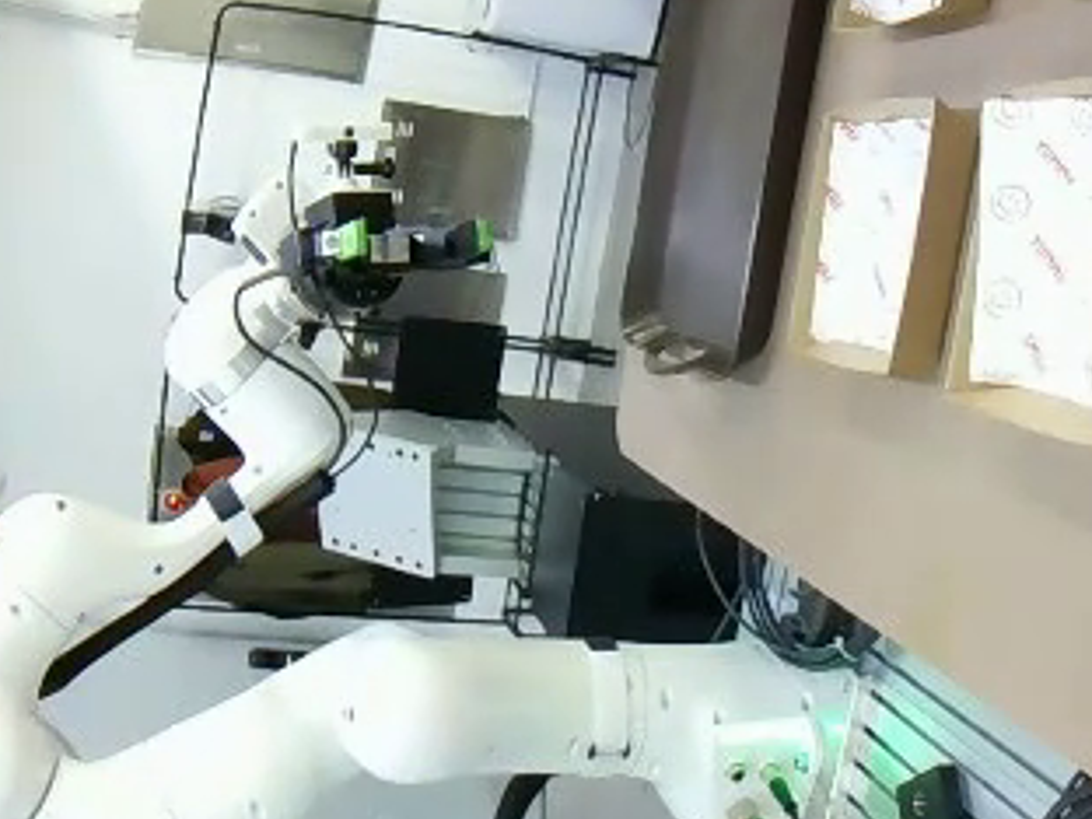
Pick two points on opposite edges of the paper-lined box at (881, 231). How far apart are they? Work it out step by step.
Physical span ≈ 14.9 cm
Edges: (860, 367), (903, 101)
Span in pixels = √((903 − 860)² + (367 − 101)²) = 269 px
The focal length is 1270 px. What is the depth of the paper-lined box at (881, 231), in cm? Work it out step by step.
Distance from the camera = focal length × physical span / span in pixels = 1270 × 14.9 / 269 = 70.3 cm
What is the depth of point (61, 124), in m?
3.559
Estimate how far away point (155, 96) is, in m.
3.655
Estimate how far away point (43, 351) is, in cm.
367.8
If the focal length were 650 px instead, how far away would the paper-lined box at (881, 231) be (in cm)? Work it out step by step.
Distance from the camera = focal length × physical span / span in pixels = 650 × 14.9 / 269 = 36.0 cm
